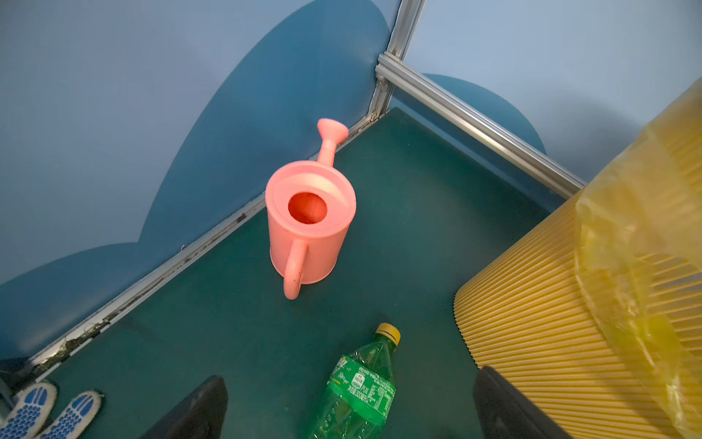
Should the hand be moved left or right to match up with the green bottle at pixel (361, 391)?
Right
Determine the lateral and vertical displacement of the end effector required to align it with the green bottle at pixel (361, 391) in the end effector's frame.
Right 0.018m / down 0.151m
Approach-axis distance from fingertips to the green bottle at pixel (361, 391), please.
0.096m
